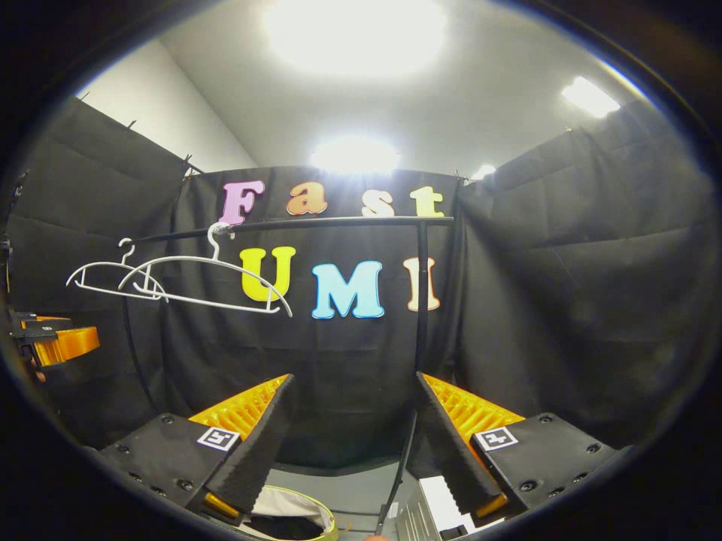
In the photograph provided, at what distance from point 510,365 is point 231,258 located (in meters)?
1.38

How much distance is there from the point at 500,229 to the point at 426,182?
24.94 inches

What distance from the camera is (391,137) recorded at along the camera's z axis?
2445 mm

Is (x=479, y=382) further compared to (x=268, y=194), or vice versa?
(x=268, y=194)

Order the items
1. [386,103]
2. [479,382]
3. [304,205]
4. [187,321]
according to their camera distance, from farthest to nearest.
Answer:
[386,103] → [304,205] → [187,321] → [479,382]

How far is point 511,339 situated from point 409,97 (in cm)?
243.7

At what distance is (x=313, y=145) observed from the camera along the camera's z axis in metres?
2.63

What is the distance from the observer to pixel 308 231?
1191 millimetres

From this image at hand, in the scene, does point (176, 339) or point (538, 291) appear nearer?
point (538, 291)

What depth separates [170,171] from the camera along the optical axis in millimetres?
1005

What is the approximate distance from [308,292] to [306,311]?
0.10m

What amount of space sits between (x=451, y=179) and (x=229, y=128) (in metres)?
2.59

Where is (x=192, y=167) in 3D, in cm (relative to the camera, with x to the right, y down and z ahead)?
(-114.5, -80.7, 120.3)

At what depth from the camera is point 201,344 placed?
93.6 centimetres

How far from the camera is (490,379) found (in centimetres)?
76.3

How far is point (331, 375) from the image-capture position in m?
0.99

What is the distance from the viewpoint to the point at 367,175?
52.55 inches

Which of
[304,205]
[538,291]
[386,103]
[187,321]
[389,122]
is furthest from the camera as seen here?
[389,122]

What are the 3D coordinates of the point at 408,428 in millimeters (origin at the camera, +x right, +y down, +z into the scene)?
(257, 941, 994)

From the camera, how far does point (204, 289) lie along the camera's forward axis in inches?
40.50

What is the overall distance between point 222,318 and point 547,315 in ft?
4.43

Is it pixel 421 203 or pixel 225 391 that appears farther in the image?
pixel 421 203

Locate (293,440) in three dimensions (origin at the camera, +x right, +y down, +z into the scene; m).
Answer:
(-0.327, 0.948, 0.869)
